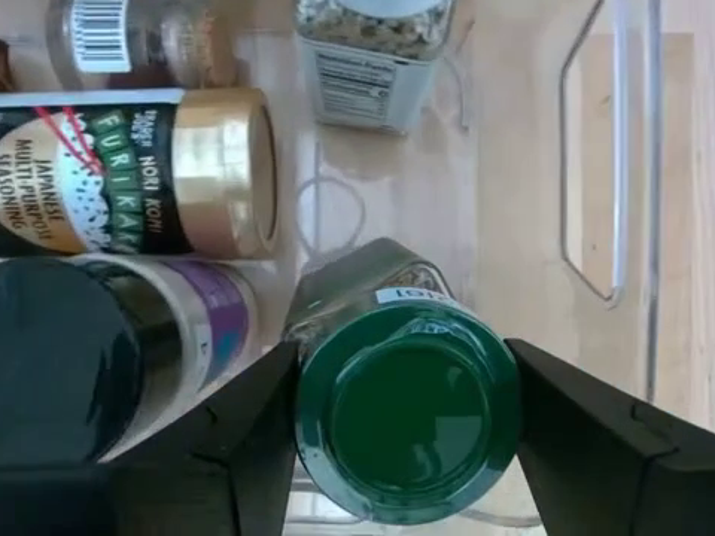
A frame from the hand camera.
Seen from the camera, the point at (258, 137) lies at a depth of 15.9 cm.
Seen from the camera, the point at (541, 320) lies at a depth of 20.7 cm.
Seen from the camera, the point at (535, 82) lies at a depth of 20.8 cm.
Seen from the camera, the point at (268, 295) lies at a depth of 20.6 cm.
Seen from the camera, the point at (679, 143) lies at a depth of 20.8 cm.
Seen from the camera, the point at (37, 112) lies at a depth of 14.9 cm.
